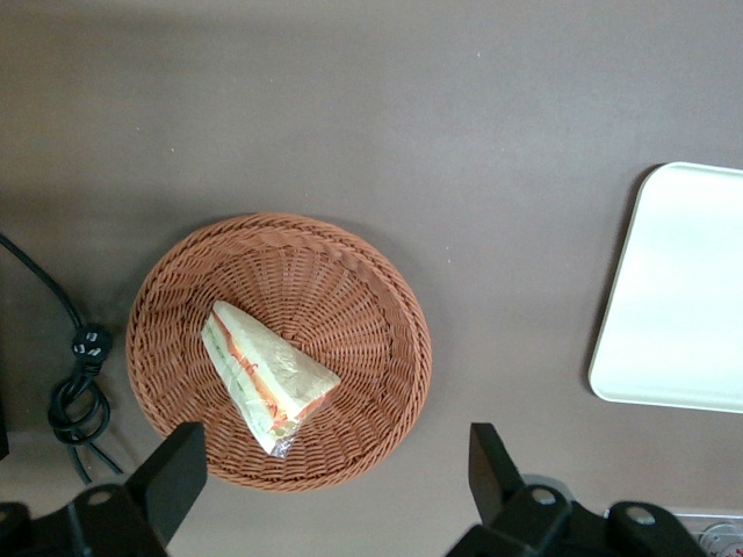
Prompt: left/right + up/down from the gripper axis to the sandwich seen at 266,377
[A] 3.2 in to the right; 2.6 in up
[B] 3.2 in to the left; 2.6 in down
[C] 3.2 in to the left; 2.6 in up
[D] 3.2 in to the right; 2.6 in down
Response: [B] 3.2 in to the left; 2.6 in down

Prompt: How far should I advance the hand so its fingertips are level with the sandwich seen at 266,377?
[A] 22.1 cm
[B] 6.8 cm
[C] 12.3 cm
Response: [A] 22.1 cm

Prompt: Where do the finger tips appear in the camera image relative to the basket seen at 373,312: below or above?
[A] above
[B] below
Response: [B] below

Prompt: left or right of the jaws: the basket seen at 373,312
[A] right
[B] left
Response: [A] right

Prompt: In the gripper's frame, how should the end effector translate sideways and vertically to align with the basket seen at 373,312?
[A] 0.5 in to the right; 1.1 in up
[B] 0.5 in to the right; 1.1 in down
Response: [B] 0.5 in to the right; 1.1 in down

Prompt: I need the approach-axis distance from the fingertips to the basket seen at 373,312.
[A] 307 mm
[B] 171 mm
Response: [A] 307 mm

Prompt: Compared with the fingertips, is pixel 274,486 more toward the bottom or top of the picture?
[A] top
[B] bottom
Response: [B] bottom

